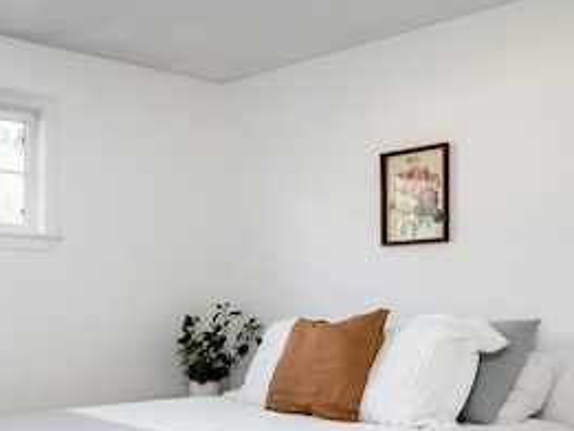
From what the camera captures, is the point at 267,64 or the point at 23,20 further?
the point at 267,64

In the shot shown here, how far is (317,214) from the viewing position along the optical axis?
4248mm

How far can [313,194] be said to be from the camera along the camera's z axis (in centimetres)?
428

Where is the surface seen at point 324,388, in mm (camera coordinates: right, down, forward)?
(137, 649, 3114)

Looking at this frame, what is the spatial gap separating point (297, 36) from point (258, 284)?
1313 millimetres

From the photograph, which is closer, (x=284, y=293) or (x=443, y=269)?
(x=443, y=269)

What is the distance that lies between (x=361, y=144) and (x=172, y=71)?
115cm

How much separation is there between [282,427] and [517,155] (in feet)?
4.91

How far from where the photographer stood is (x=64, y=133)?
4.08 meters

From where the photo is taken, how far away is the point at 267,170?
452cm

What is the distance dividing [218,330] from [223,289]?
311 millimetres

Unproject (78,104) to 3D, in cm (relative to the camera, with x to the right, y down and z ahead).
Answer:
(-105, -55, 415)

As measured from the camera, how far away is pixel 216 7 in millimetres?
3561

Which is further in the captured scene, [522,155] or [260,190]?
[260,190]

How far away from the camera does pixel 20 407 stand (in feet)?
12.3

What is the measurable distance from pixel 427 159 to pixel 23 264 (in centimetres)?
191

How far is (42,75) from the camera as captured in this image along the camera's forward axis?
13.1ft

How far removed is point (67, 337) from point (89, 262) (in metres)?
0.40

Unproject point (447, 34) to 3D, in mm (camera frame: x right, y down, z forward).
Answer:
(672, -765, 3800)

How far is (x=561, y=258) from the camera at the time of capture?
3.34m

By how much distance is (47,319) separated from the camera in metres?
3.89
